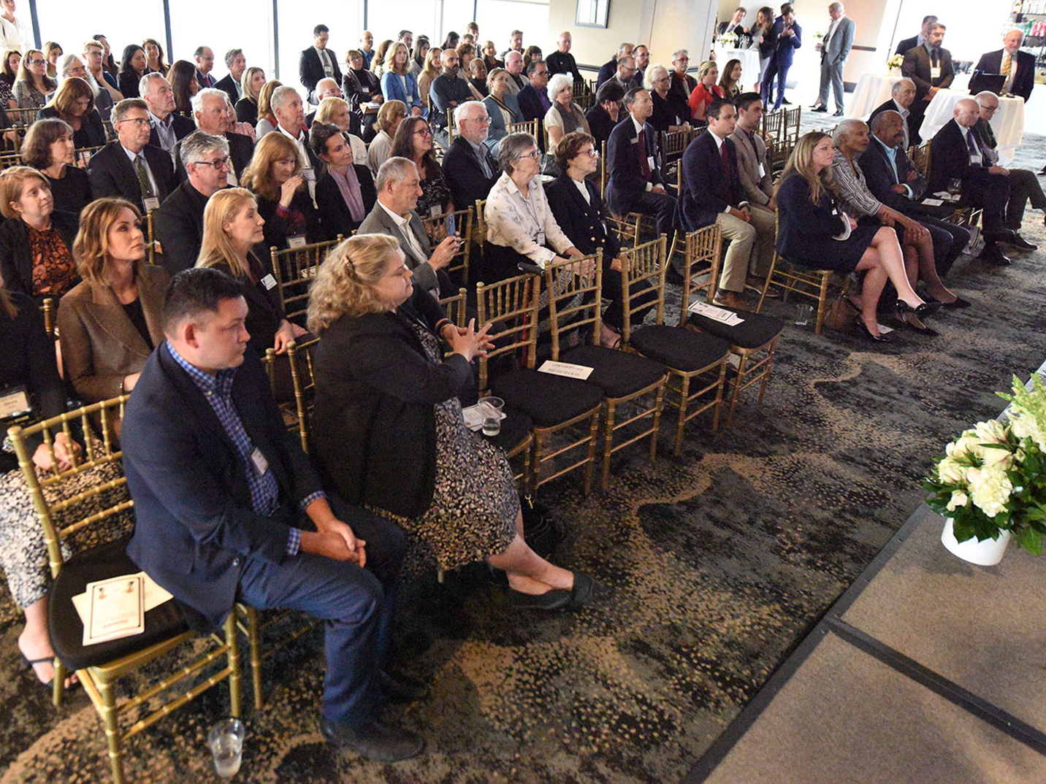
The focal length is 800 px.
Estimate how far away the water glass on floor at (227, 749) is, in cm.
219.3
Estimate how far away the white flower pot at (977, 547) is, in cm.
245.9
